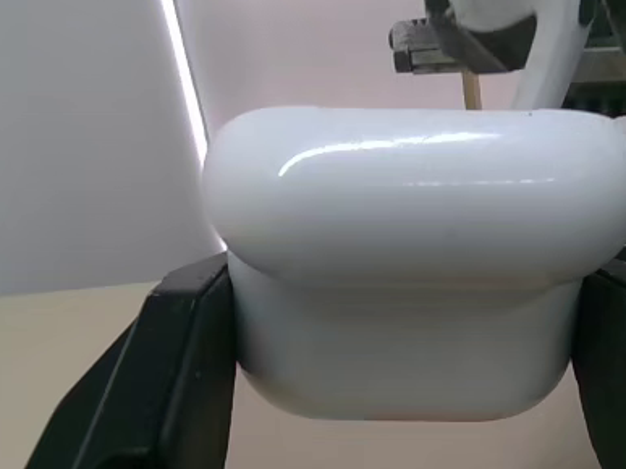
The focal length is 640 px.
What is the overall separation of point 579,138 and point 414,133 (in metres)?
0.018

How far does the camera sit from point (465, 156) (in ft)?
0.230

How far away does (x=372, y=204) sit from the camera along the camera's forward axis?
2.76 inches

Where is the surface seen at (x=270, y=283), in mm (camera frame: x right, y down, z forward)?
(-6, 6, 84)

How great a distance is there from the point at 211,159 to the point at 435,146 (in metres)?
0.026

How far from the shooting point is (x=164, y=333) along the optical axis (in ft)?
0.240

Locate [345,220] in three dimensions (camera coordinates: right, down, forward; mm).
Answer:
(3, -2, 71)

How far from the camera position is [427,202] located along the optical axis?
6.9cm

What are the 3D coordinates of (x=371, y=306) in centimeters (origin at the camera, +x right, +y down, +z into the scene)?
(0.8, 0.9, 8.4)

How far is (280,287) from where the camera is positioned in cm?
8.4

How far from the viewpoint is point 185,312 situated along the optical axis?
3.02 inches

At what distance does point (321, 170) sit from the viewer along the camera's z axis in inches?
2.80

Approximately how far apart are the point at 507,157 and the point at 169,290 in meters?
0.044

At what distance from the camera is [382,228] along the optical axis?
0.070 metres

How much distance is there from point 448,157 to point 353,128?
1.2 centimetres

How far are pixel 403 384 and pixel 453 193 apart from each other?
0.033 metres

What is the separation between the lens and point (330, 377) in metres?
0.090

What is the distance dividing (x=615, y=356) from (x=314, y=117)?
1.85 inches
